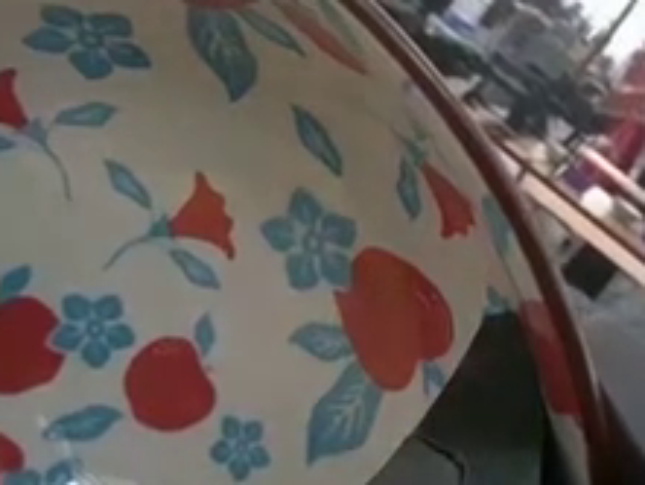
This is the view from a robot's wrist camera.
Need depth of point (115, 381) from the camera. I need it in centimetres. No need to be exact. Roughly 16 centimetres
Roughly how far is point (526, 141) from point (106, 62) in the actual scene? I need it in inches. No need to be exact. Roughly 130 inches
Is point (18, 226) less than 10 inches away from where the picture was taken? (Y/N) Y
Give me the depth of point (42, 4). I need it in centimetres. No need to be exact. Roughly 14 centimetres
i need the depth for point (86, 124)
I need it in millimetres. Roughly 148 millimetres
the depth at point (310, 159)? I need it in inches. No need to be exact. Roughly 5 inches
